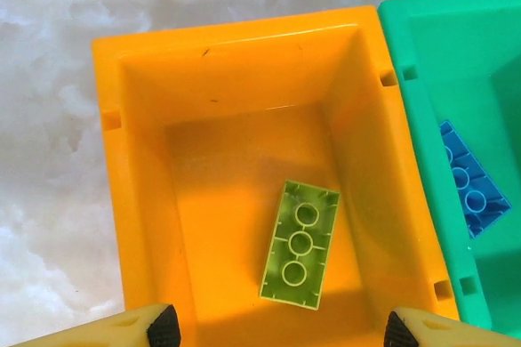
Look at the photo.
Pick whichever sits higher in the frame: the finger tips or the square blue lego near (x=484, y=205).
The square blue lego near (x=484, y=205) is higher in the frame.
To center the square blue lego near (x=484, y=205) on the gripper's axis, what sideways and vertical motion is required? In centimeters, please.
The alignment correction needed for the square blue lego near (x=484, y=205) in the end effector's frame is 11.6cm to the right and 2.0cm down.
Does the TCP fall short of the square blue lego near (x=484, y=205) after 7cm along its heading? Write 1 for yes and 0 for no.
1
